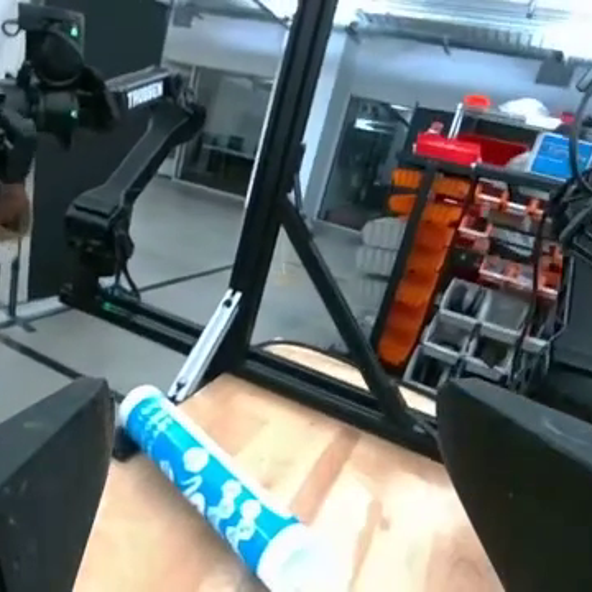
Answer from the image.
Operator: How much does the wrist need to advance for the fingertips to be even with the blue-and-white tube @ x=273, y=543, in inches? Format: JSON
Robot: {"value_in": 7.2}
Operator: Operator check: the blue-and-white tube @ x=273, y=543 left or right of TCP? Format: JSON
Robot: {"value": "right"}
